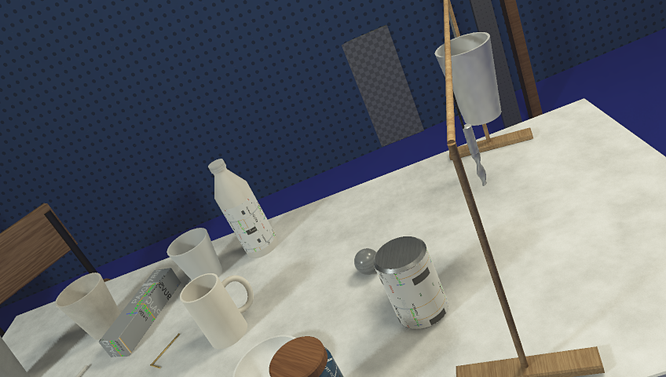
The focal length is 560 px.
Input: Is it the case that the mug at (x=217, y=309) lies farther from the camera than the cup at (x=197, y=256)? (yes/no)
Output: No.
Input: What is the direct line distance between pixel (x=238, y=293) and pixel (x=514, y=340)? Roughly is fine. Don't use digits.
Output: Fifty-four centimetres.
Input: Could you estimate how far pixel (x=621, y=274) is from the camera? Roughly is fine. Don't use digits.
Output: Seventy-one centimetres.
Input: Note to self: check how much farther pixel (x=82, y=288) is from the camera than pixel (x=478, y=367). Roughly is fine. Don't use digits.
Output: Forty-three centimetres.
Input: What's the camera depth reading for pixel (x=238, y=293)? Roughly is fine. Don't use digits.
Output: One hundred one centimetres.
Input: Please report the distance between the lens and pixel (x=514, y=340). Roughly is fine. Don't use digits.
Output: Sixty-two centimetres.
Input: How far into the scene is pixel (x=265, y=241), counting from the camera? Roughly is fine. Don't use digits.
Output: One hundred eight centimetres.
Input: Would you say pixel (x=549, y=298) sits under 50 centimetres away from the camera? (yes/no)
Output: No.
